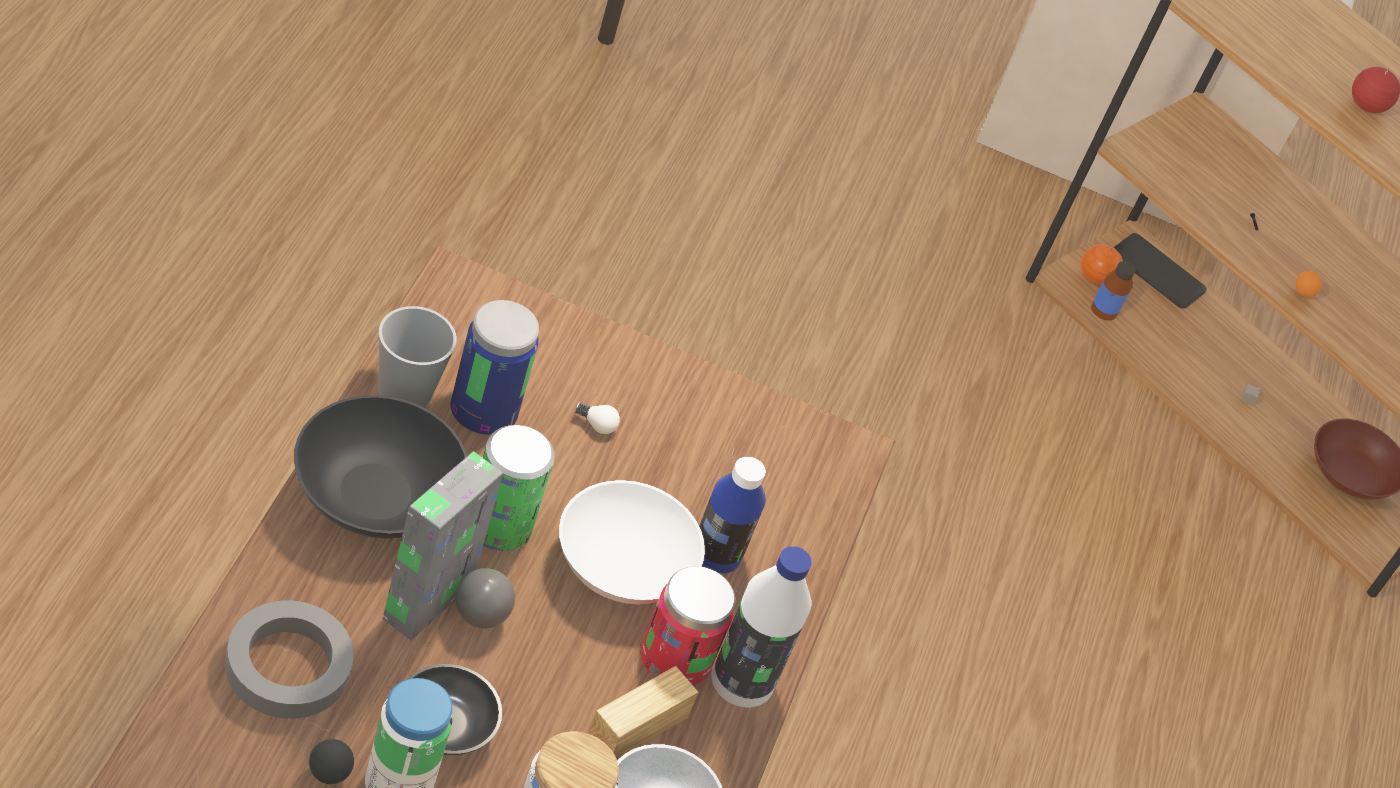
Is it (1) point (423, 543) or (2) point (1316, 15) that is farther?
(2) point (1316, 15)

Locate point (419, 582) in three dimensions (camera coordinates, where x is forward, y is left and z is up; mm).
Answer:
(2240, 257, -172)

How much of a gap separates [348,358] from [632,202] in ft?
1.954

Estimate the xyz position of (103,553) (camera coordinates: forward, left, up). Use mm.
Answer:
(3255, 793, -212)

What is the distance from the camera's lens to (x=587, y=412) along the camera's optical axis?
2.515 metres

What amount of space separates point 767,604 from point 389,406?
1.488 feet

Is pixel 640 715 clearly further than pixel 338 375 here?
No

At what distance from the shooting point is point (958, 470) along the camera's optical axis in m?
3.717

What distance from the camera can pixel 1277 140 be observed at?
158.25 inches

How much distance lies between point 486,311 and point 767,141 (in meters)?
1.756

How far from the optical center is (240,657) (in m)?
2.218

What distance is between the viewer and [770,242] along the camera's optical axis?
3.945 metres

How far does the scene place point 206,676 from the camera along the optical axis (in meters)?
2.224

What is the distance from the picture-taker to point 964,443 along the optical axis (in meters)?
3.756

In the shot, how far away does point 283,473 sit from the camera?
3412mm

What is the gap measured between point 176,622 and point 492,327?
3.325 ft

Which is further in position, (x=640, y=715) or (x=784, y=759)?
(x=784, y=759)
